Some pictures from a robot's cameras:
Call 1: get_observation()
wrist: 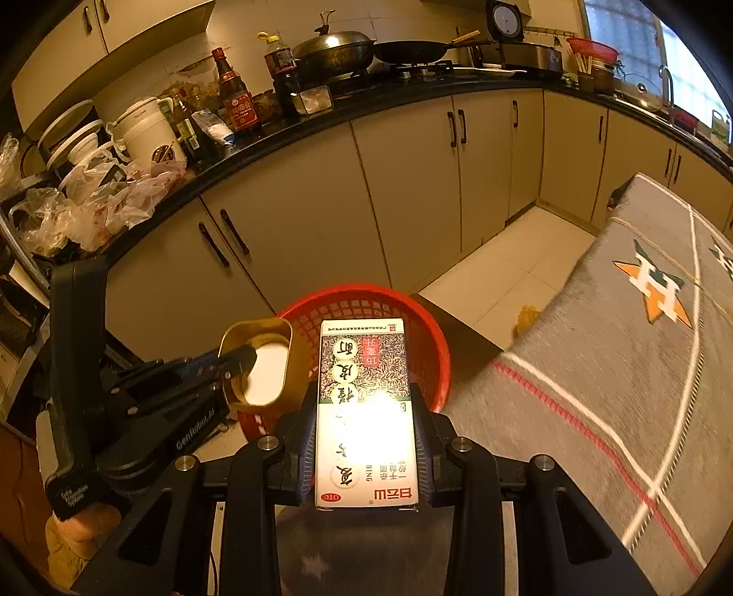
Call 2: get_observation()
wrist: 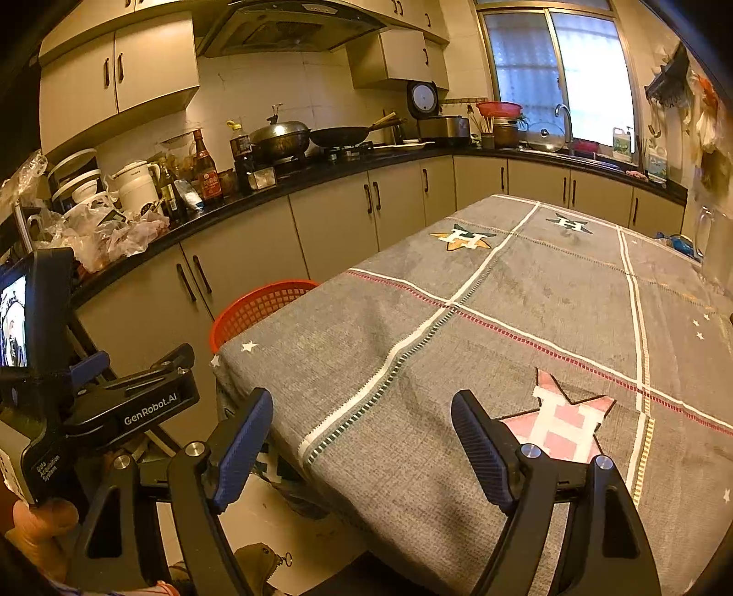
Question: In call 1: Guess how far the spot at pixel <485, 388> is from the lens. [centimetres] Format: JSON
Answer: {"value_cm": 14.3}

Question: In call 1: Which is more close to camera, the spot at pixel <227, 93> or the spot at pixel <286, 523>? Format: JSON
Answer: {"value": "spot at pixel <286, 523>"}

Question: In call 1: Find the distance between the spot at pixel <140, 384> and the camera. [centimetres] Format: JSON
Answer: {"value_cm": 14.1}

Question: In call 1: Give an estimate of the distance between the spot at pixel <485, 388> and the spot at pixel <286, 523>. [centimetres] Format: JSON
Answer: {"value_cm": 13.5}

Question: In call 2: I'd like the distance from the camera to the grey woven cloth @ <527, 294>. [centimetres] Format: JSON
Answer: {"value_cm": 26.3}

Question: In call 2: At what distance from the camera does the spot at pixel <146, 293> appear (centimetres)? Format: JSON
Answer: {"value_cm": 63.3}

